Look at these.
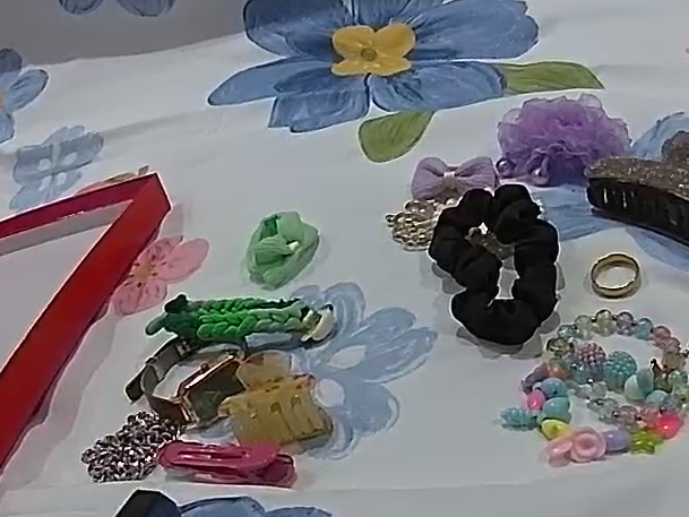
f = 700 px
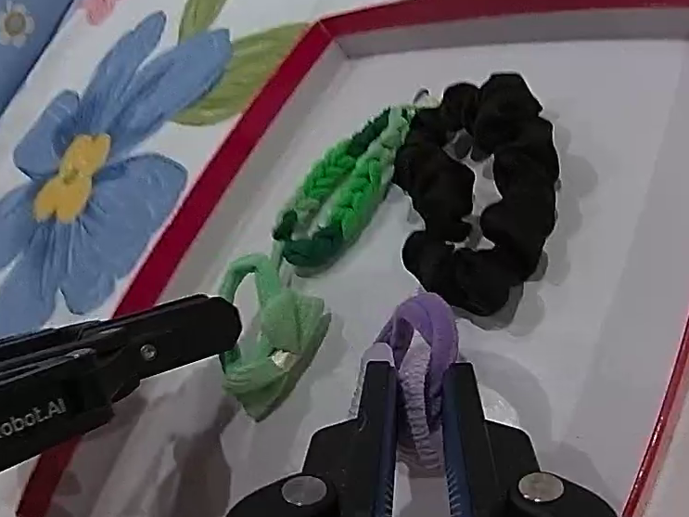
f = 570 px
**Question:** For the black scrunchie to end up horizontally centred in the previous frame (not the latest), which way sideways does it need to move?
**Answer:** left

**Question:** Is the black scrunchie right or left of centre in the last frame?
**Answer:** right

